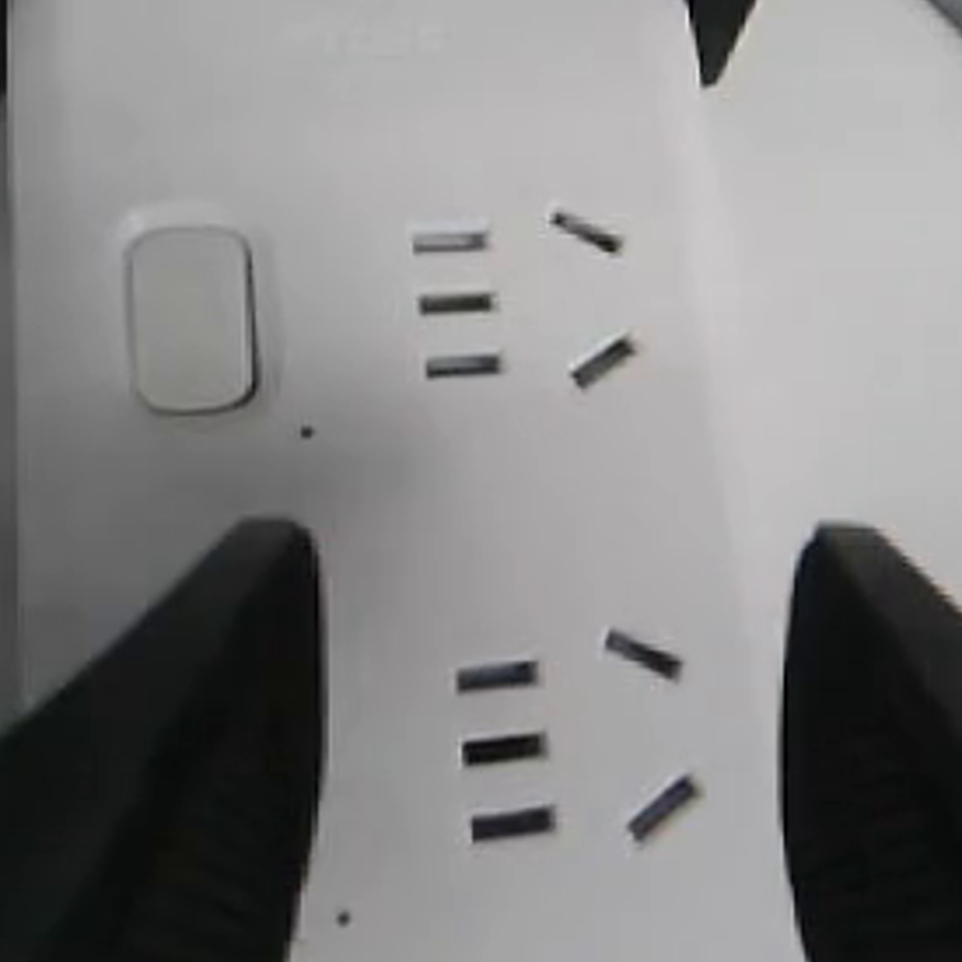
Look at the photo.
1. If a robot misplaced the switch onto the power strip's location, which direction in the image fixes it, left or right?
left
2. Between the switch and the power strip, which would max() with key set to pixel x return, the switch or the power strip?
the power strip
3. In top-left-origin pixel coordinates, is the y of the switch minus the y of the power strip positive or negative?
positive
